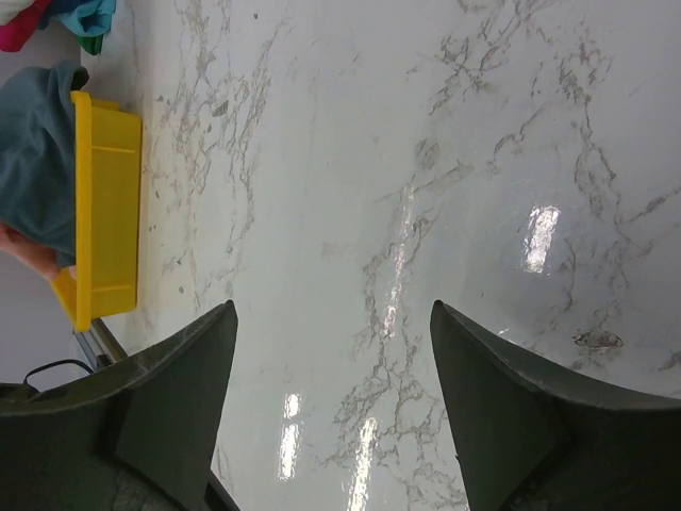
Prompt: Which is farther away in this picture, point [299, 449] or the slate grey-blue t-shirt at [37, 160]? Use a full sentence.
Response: Of point [299, 449] and the slate grey-blue t-shirt at [37, 160], the more remote from the camera is the slate grey-blue t-shirt at [37, 160].

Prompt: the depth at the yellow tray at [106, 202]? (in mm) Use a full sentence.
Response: Relative to the camera, the yellow tray at [106, 202] sits at a depth of 424 millimetres.

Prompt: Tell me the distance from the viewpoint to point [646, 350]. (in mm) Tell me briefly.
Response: Point [646, 350] lies at roughly 124 millimetres from the camera.

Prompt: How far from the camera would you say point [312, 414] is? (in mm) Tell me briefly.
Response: The camera sees point [312, 414] at a depth of 247 millimetres.

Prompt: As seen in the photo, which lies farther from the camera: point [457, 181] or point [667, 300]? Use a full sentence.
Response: Of point [457, 181] and point [667, 300], the one sitting further away is point [457, 181].

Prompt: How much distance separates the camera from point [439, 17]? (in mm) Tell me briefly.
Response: The depth of point [439, 17] is 170 millimetres.

